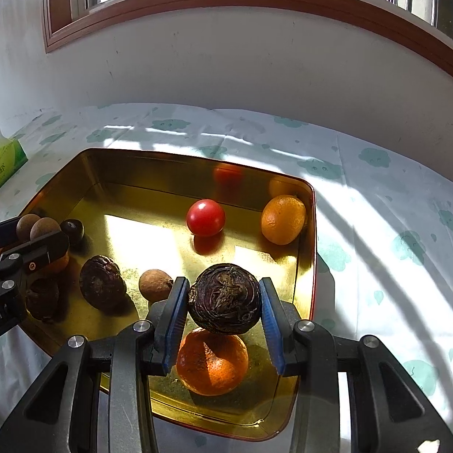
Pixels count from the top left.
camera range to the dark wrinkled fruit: 9.8 centimetres
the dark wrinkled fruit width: 3.5 centimetres
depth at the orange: 9.9 centimetres
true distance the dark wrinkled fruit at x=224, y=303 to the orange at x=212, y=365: 3.6 centimetres
